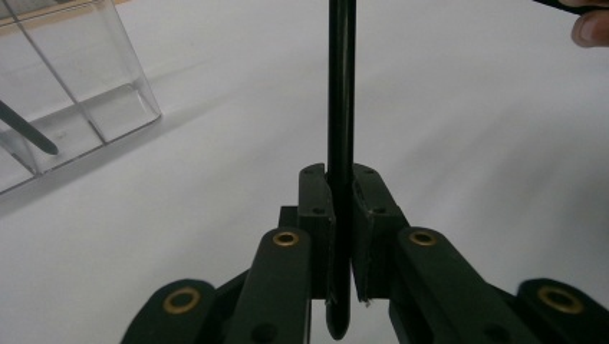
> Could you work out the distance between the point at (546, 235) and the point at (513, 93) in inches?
~5.3 inches
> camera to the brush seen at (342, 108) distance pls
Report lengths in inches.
~3.0 inches
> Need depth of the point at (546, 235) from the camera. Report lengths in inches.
~6.9 inches
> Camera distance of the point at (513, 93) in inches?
~10.1 inches
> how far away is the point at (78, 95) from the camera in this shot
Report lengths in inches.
~7.1 inches
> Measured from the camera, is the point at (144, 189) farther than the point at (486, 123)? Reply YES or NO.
NO
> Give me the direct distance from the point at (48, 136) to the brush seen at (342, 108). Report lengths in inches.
~7.6 inches
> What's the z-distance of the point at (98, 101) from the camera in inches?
~7.5 inches
